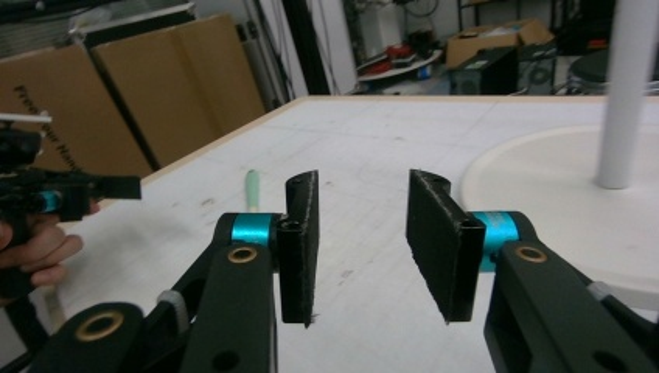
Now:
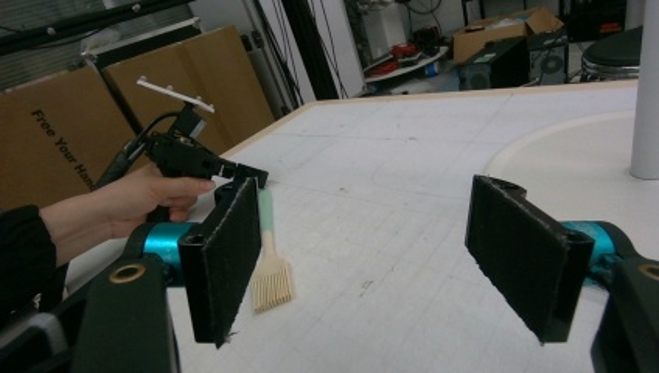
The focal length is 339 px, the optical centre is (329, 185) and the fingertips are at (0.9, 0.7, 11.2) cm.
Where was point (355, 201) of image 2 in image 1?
[340, 195]
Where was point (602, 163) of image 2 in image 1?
[572, 172]
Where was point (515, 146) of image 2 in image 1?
[495, 152]
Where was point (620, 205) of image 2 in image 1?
[583, 211]
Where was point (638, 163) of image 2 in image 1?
[603, 173]
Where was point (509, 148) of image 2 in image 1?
[489, 153]
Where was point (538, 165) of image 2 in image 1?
[514, 170]
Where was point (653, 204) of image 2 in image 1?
[611, 211]
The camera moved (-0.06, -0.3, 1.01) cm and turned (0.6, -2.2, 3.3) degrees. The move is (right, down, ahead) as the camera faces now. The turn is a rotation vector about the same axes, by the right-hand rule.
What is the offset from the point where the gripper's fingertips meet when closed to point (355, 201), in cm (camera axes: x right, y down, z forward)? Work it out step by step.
Match in image 1: (340, 195)
Lens distortion: small
With the camera's turn undone = (340, 195) rotated by (-0.6, 2.2, -3.3) degrees = (354, 198)
Shift in y = 198 - 201 = -3 px, too small to triangulate
Depth by eye ~ 33.9 cm
Right of the camera = (x - centre x) * depth / focal length = (355 - 329) * 33.9 / 339 = 2.6 cm
Down from the camera = (y - centre y) * depth / focal length = (201 - 185) * 33.9 / 339 = 1.6 cm
Offset = (right, down, depth) - fingertips = (2.6, 1.6, 33.9) - (0.9, 0.7, 11.2) = (1.7, 0.9, 22.7) cm
Between the fingers? no
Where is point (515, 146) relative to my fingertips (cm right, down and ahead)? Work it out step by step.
Match in image 1: (495, 152)
Lens distortion: small
With the camera's turn undone = (495, 152) rotated by (-0.6, 2.2, -3.3) degrees = (509, 145)
Shift in x = 509 - 515 = -6 px, too small to triangulate
Depth by eye ~ 30.4 cm
Right of the camera = (x - centre x) * depth / focal length = (515 - 329) * 30.4 / 339 = 16.7 cm
Down from the camera = (y - centre y) * depth / focal length = (146 - 185) * 30.4 / 339 = -3.5 cm
Offset = (right, down, depth) - fingertips = (16.7, -3.5, 30.4) - (0.9, 0.7, 11.2) = (15.8, -4.2, 19.2) cm
Between the fingers? no
